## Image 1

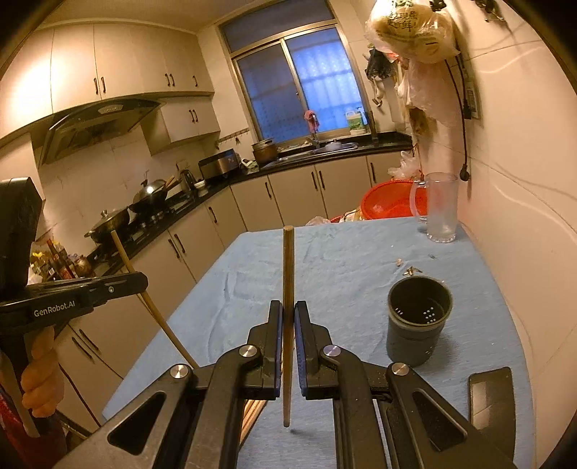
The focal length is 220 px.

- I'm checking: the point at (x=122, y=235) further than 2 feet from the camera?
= yes
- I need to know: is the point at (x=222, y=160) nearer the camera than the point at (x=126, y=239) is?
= no
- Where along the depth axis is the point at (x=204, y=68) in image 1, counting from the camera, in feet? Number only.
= 5.3
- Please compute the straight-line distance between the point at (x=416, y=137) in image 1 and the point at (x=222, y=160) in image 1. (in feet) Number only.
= 4.7
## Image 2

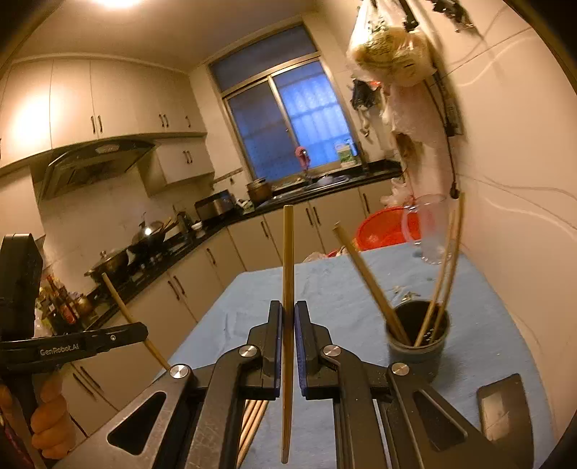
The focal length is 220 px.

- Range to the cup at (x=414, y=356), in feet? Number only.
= 0.6
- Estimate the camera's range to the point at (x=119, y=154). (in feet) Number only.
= 3.4
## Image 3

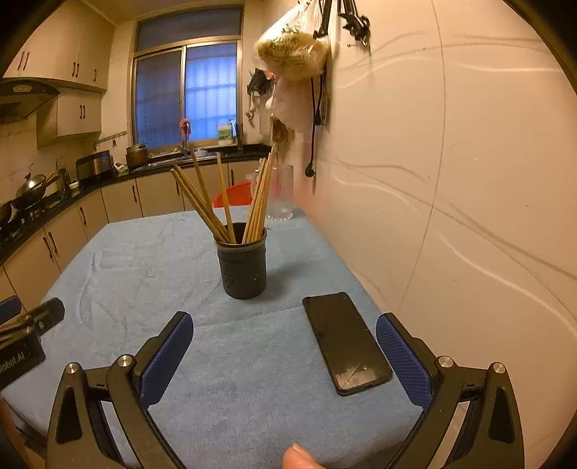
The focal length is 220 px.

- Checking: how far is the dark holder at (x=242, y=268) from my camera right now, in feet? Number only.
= 1.0
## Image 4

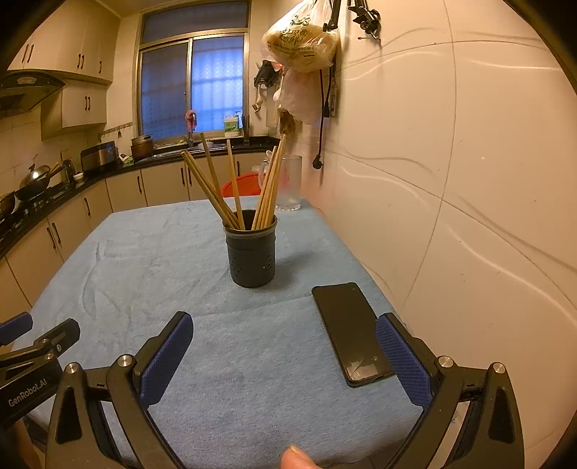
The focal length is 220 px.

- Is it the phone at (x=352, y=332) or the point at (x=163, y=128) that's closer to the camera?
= phone at (x=352, y=332)
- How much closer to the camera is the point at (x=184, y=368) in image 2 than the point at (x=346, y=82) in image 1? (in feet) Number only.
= 5.0
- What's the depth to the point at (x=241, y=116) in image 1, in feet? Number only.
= 6.3
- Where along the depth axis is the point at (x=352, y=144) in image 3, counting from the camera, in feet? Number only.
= 1.8
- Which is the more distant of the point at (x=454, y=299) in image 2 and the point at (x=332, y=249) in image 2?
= point at (x=332, y=249) in image 2
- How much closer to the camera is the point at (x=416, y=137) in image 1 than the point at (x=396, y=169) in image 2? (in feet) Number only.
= 1.0
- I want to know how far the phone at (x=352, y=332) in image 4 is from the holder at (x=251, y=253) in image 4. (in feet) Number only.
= 0.6
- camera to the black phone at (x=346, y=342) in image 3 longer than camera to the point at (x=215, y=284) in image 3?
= no
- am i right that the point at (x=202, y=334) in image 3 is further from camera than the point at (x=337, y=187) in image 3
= no
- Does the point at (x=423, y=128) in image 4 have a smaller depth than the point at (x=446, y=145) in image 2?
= yes
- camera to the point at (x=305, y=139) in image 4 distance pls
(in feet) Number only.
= 3.2
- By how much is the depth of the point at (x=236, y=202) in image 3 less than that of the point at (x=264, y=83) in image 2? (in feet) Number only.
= 2.3
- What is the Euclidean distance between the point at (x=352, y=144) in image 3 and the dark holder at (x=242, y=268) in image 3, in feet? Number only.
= 1.5
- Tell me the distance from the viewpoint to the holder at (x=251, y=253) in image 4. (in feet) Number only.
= 1.0
